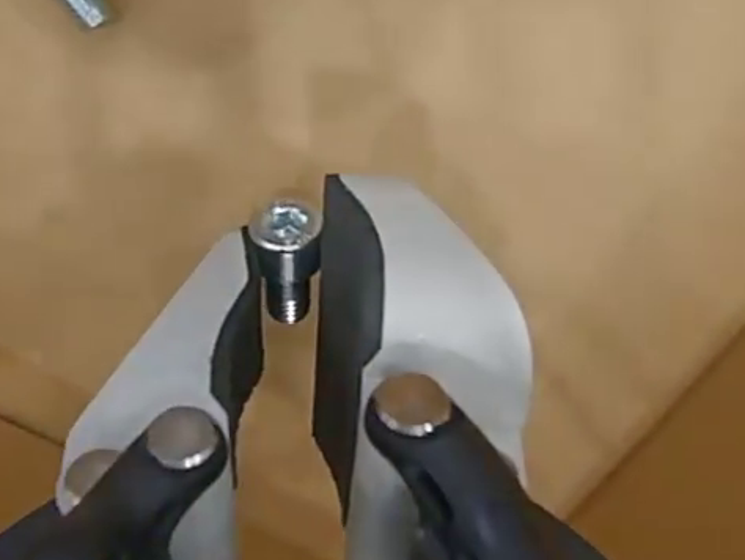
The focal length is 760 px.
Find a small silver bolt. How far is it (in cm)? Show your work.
Location: (285, 254)
Opposite edges: (282, 198), (282, 324)
Size in the image = 324 - 198 = 126 px
Physical size ≈ 2.0 cm
Distance = focal length · physical size / size in the image = 760 · 2.0 / 126 = 12.1 cm
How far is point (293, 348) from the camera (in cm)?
16.0
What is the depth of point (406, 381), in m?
0.09
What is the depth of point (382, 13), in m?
0.13
